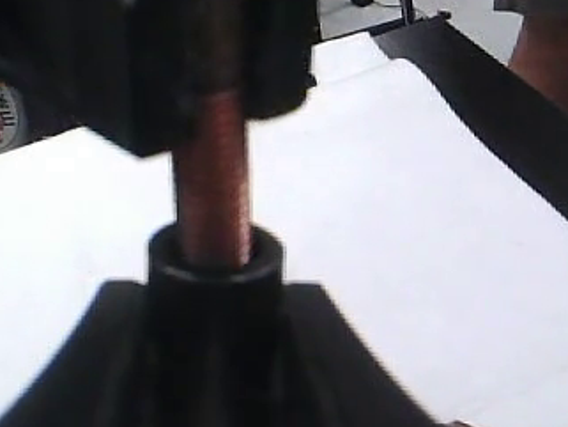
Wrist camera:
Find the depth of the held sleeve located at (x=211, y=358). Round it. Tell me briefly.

The camera sees the held sleeve located at (x=211, y=358) at a depth of 11 cm.

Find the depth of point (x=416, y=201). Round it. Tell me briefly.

The camera sees point (x=416, y=201) at a depth of 60 cm.

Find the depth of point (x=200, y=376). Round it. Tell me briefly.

The camera sees point (x=200, y=376) at a depth of 11 cm.

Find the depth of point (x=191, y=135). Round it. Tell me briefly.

The camera sees point (x=191, y=135) at a depth of 10 cm.

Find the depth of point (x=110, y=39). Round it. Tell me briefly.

The camera sees point (x=110, y=39) at a depth of 9 cm.

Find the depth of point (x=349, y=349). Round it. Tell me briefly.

The camera sees point (x=349, y=349) at a depth of 10 cm.

